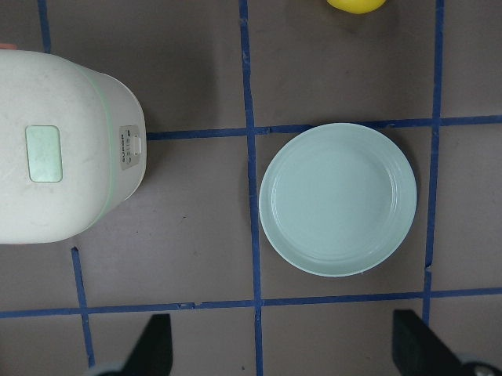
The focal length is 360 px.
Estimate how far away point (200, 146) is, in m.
0.474
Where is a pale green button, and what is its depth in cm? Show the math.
Location: (42, 137)
Opposite edges: (42, 125), (46, 182)
Span in the image = sqrt((46 - 42)^2 + (182 - 125)^2) = 57 px
Real span: about 4.5 cm
Distance = focal length * real span / span in the image = 360 * 4.5 / 57 = 28.4 cm
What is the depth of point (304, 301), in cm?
51.8
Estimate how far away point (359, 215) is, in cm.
48.7
